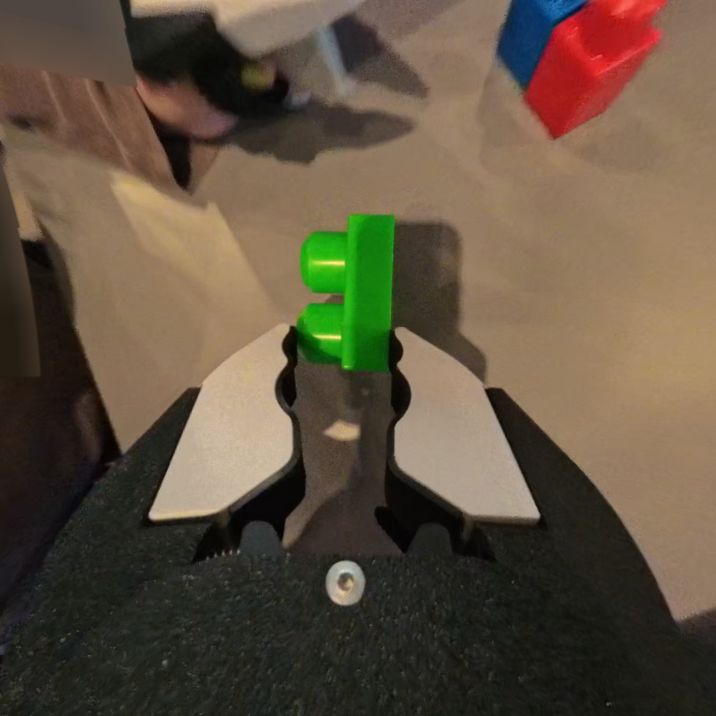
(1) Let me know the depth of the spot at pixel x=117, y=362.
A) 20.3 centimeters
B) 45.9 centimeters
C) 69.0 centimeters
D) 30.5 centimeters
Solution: A
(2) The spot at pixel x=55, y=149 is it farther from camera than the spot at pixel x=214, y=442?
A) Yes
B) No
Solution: A
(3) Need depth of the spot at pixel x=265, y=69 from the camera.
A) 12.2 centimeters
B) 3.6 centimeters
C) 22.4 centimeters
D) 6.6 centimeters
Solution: A
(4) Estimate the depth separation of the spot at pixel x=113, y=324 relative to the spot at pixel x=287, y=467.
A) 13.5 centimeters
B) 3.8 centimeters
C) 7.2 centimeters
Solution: A
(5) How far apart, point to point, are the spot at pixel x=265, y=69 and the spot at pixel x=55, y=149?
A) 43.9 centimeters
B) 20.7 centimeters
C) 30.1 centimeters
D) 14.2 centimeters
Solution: B
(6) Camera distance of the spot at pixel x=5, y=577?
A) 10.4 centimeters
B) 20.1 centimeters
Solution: B
